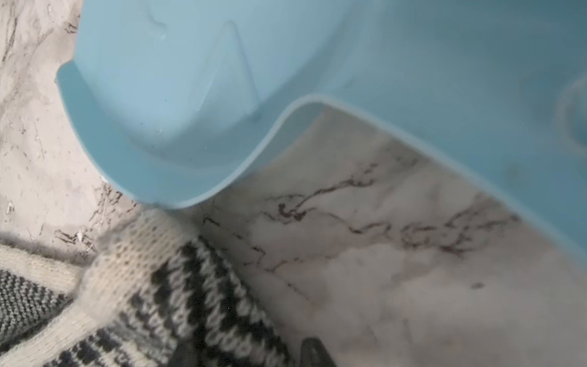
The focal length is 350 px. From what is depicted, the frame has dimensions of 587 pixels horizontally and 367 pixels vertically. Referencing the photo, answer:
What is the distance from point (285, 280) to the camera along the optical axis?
4.50 inches

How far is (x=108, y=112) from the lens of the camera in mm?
137

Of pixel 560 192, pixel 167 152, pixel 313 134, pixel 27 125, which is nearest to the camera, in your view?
pixel 560 192

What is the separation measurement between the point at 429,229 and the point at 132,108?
11.5cm

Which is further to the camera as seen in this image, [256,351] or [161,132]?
[161,132]

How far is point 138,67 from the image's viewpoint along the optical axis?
0.130 m

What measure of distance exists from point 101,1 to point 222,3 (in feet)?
0.215

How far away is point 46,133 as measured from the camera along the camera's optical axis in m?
0.170

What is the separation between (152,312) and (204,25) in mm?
88

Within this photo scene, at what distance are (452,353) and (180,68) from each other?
0.376 ft

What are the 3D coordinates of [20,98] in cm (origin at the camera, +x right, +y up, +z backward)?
(-16.1, 4.7, -17.9)

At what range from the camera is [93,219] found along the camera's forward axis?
0.159m

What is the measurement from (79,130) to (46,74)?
6.5cm

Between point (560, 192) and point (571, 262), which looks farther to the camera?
point (571, 262)

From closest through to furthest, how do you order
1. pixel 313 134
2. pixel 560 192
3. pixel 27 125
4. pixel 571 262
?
pixel 560 192, pixel 571 262, pixel 313 134, pixel 27 125

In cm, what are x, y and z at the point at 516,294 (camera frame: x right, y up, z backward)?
(4.9, -2.3, -8.8)

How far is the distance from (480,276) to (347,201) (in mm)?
34

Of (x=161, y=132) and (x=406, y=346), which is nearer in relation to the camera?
(x=406, y=346)

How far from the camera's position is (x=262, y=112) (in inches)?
4.25

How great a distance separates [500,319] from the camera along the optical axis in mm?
90

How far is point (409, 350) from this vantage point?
0.329 feet

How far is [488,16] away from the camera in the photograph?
58mm

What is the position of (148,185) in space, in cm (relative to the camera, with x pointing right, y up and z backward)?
(-5.1, -0.1, -11.4)
